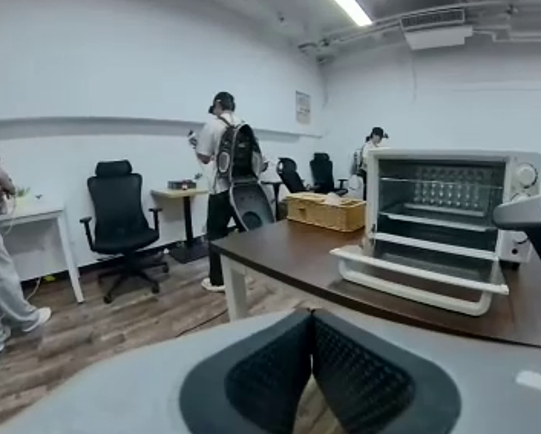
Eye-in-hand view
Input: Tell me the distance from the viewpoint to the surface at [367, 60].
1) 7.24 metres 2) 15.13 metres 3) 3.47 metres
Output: 3
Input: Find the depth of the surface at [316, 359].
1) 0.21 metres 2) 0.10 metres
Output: 2
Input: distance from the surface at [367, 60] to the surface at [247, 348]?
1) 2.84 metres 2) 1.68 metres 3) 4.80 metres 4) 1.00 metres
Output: 3
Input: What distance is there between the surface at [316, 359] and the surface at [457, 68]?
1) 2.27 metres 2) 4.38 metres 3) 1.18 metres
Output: 2
